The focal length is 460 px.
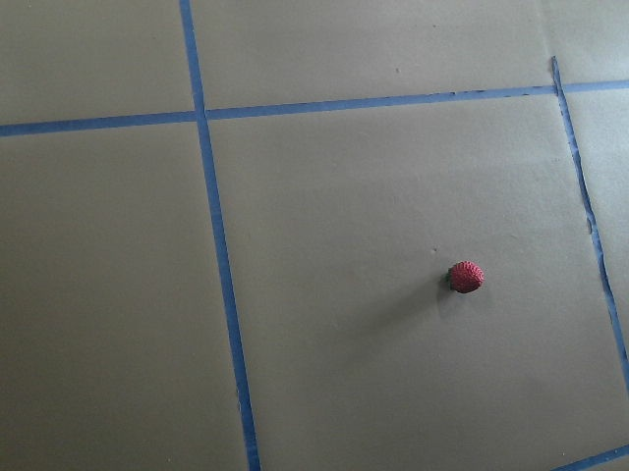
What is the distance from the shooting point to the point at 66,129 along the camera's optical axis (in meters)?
0.396

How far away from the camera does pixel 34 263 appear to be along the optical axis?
37.5 cm

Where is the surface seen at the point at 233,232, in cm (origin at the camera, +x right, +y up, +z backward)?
(-7.4, 0.6, -41.4)

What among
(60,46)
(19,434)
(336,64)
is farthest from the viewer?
(336,64)

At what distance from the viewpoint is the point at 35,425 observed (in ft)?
1.175

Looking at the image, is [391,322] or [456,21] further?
[456,21]

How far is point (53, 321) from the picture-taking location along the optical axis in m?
0.372

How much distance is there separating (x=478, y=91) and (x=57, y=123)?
0.416m

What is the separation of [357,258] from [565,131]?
288 millimetres

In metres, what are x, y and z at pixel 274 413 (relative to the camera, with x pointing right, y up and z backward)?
(-0.035, -0.153, -0.399)

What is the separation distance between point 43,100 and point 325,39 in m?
0.268

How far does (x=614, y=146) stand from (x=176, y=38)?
1.613 feet

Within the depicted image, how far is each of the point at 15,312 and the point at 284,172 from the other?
254 millimetres

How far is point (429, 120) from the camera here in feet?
1.560

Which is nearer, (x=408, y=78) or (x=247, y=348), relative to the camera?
(x=247, y=348)

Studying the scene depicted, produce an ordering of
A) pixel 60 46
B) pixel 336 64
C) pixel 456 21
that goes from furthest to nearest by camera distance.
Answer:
pixel 456 21
pixel 336 64
pixel 60 46

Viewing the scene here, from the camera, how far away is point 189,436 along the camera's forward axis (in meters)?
0.382

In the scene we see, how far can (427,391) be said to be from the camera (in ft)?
1.419

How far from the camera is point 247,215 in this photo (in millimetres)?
419

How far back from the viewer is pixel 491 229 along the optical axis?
0.473m

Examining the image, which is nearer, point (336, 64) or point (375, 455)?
point (375, 455)

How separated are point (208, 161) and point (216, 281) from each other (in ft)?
0.361

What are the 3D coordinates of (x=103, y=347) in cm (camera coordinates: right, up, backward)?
(-17.4, -9.1, -37.7)
